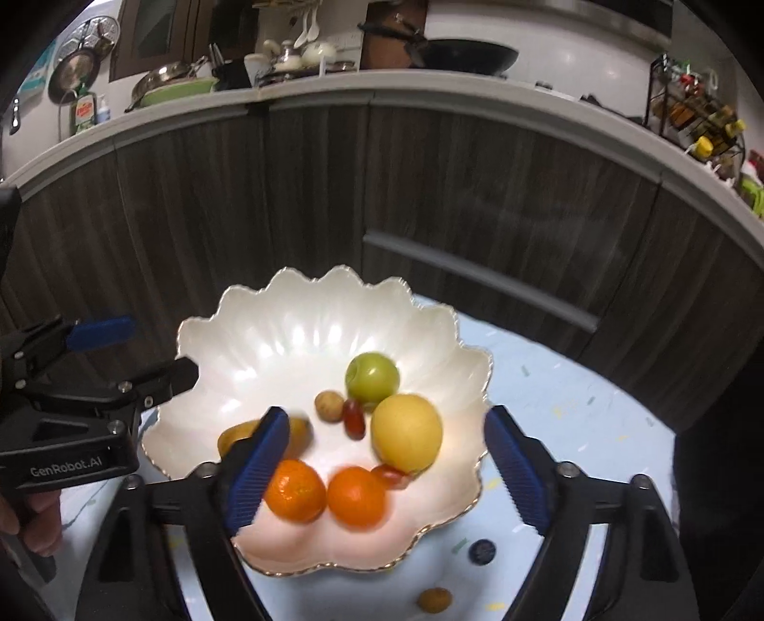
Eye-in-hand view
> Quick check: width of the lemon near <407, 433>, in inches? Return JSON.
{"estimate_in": 2.1}
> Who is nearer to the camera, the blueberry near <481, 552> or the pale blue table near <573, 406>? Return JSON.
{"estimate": "blueberry"}
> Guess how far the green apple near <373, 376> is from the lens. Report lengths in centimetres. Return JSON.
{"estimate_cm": 23.8}
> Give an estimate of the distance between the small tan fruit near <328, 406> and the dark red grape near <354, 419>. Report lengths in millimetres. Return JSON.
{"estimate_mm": 24}
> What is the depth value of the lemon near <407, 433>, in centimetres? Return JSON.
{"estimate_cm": 19.8}
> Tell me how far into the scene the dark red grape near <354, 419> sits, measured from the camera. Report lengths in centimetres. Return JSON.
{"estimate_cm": 23.2}
